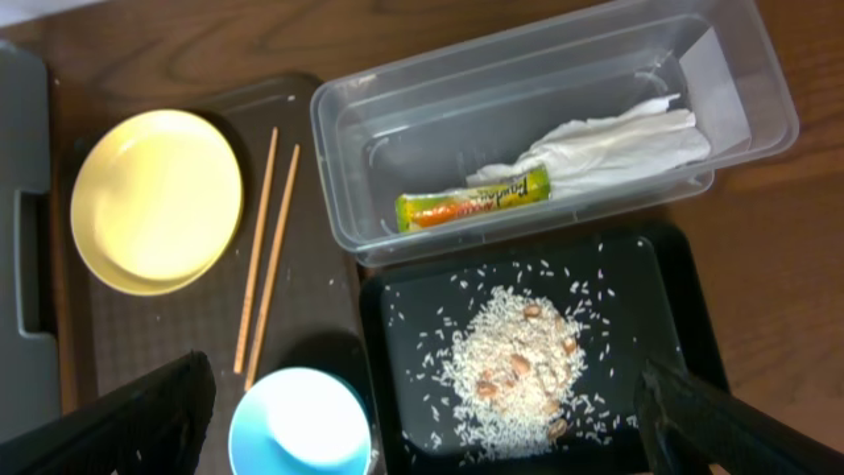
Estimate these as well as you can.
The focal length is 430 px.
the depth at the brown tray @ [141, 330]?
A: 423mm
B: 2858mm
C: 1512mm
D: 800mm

A: 423mm

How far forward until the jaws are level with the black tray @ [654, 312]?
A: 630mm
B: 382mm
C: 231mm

C: 231mm

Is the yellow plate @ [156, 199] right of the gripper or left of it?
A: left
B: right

A: left

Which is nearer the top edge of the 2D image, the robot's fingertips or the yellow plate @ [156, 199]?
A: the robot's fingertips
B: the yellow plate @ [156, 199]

B: the yellow plate @ [156, 199]

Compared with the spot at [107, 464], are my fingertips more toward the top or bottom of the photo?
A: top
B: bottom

A: top

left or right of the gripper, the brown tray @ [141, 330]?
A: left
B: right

A: left

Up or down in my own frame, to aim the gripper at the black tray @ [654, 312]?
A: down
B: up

A: down

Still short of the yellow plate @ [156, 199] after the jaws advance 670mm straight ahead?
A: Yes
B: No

B: No

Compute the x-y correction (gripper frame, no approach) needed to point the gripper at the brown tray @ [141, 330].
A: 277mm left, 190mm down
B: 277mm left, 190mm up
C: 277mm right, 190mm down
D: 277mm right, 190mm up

A: 277mm left, 190mm down

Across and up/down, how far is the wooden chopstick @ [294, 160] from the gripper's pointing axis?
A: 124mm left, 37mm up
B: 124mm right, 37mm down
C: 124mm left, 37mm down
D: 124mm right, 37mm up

C: 124mm left, 37mm down

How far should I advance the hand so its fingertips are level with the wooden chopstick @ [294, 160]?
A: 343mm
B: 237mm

A: 343mm

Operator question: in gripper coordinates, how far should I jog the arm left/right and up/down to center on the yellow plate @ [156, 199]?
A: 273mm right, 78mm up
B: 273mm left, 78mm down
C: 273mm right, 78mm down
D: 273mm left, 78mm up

B: 273mm left, 78mm down

